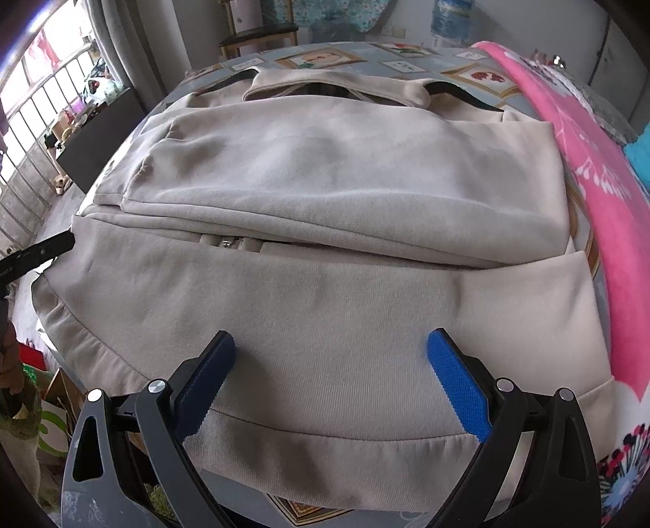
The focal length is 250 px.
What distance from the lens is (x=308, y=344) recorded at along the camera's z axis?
112mm

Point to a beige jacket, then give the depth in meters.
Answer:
[325,195], 0.133 meters

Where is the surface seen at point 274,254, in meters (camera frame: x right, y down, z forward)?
(-0.032, -0.008, 0.136)

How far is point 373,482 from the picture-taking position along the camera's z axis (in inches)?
3.09

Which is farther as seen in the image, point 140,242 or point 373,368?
point 140,242

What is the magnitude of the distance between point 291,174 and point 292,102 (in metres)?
0.103

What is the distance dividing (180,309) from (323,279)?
0.082m

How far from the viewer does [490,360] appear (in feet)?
0.331

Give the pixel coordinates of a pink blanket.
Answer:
(601, 211)

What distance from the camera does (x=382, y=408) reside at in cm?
9.6

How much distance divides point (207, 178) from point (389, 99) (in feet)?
0.575

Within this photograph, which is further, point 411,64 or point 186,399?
point 411,64

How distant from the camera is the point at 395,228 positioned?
12.1cm

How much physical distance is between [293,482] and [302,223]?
12.7 centimetres

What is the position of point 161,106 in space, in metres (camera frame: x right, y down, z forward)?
(-0.294, -0.280, 0.290)

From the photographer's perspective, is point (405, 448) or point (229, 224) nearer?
point (405, 448)

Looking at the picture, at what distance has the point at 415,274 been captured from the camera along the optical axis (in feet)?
0.401

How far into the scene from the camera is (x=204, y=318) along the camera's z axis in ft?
0.387

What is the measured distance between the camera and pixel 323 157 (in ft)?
0.542
